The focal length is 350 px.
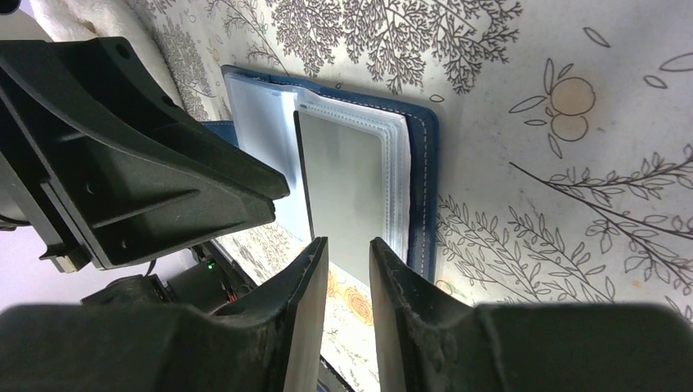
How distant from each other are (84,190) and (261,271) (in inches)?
8.46

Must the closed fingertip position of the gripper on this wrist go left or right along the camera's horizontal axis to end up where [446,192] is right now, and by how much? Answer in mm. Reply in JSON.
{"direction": "right", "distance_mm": 37}

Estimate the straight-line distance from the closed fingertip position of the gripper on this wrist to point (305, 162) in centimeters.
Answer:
5.5

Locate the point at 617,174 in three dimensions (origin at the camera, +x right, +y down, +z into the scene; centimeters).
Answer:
(6.7, -0.6, 8.7)

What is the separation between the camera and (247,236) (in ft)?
1.113

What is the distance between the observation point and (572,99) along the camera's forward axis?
0.088m

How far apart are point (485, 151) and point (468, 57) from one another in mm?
29

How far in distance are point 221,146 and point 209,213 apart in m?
0.037

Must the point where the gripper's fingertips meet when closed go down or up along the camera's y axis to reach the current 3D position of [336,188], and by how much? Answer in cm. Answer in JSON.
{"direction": "up", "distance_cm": 2.4}

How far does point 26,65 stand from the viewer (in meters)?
0.133

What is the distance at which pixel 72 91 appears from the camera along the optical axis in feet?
0.471

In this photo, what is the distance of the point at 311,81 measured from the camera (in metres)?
0.164

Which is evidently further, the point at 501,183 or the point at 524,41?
the point at 501,183

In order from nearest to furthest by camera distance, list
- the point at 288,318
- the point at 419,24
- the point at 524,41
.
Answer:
1. the point at 288,318
2. the point at 524,41
3. the point at 419,24

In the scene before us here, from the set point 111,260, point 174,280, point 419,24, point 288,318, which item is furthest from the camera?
point 174,280

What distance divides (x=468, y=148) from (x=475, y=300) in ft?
0.212

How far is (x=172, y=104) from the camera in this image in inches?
7.52

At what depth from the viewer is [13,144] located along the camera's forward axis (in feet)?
0.484

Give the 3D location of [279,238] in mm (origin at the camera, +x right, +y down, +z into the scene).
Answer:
(-55, 30, 277)

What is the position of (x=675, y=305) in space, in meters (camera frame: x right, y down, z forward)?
(0.083, 0.027, 0.090)

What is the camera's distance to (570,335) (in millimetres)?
31

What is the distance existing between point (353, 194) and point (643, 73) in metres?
0.110

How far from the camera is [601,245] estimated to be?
0.319ft

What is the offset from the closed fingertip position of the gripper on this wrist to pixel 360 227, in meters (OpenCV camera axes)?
(0.006, -0.005, 0.021)

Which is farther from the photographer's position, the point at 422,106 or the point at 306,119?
the point at 306,119

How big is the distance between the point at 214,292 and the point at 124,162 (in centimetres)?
31.0

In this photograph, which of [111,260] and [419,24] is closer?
[419,24]
